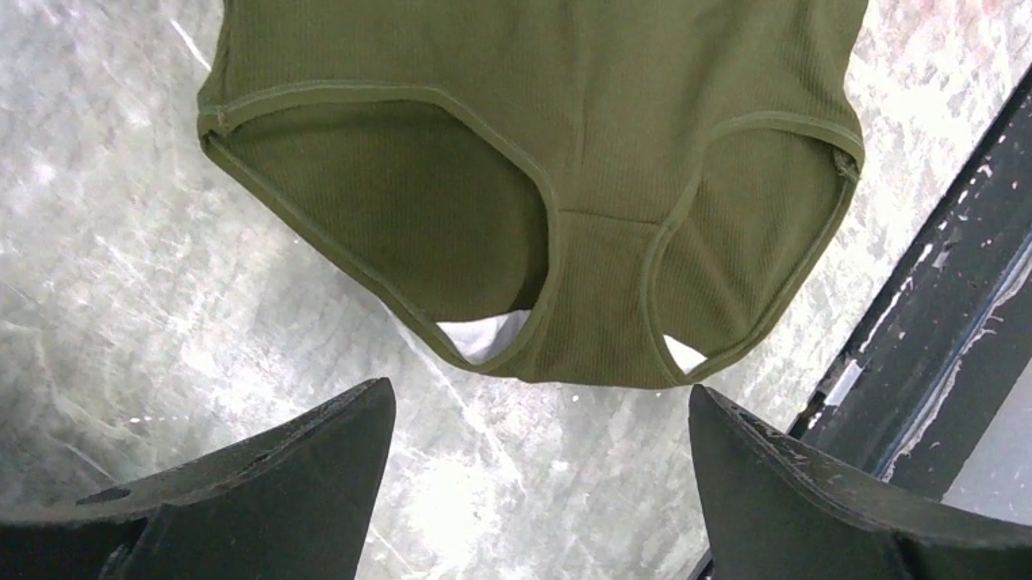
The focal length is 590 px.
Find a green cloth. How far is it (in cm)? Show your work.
Pixel: (575, 161)
Endpoints: (253, 194), (851, 194)
Size in pixels = 851 - 253 = 598 px
Physical size ≈ 28.4 cm
Depth = focal length · physical size / size in pixels = 590 · 28.4 / 598 = 28.0 cm
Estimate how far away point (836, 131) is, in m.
0.288
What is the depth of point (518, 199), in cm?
25.2
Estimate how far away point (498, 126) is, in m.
0.241
